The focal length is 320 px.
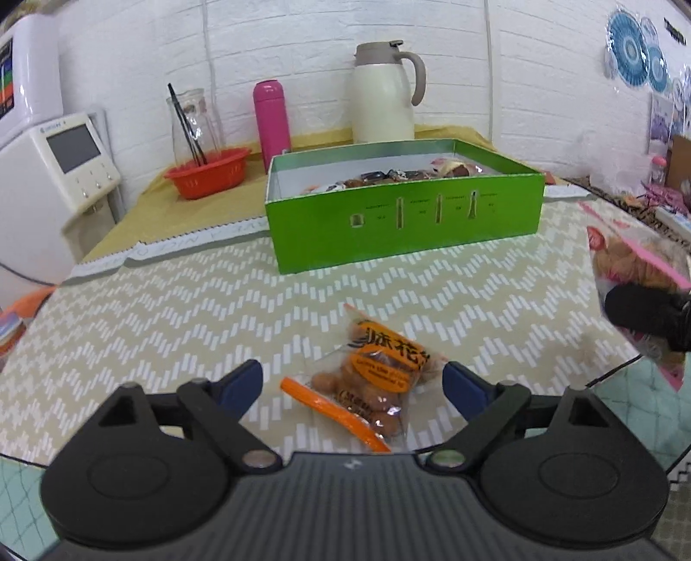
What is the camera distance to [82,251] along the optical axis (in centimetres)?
49.8

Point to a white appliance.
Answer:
(48,172)

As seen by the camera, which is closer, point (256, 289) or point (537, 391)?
point (537, 391)

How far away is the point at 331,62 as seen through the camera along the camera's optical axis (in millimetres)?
584

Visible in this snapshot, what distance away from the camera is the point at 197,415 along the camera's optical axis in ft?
0.24

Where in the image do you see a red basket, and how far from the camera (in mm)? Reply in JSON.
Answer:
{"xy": [207, 172], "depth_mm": 505}

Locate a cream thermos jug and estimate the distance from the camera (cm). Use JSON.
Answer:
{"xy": [385, 95], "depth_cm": 54.6}

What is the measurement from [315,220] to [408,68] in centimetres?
60.1

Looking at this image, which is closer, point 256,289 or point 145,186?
point 256,289

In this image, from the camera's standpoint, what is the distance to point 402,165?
1.485 feet

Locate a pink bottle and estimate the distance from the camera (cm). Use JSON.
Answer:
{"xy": [272, 118], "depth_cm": 56.0}

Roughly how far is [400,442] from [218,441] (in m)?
0.10

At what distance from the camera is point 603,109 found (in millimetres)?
715

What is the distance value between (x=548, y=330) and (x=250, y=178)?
1.956 ft

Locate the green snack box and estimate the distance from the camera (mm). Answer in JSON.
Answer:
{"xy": [402, 211], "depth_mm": 270}

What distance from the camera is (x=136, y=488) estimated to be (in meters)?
0.04

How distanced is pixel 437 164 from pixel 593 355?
10.28 inches

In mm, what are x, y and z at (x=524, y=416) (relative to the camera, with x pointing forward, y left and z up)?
(77, -48, -37)

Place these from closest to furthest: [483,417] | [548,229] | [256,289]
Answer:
[483,417], [256,289], [548,229]

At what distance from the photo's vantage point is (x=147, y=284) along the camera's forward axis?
29.3 cm

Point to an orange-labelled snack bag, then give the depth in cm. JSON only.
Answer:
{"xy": [372, 375], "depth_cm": 13.7}

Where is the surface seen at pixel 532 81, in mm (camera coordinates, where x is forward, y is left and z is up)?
(656, -487, 570)

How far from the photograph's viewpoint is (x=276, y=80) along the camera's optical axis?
1.743ft
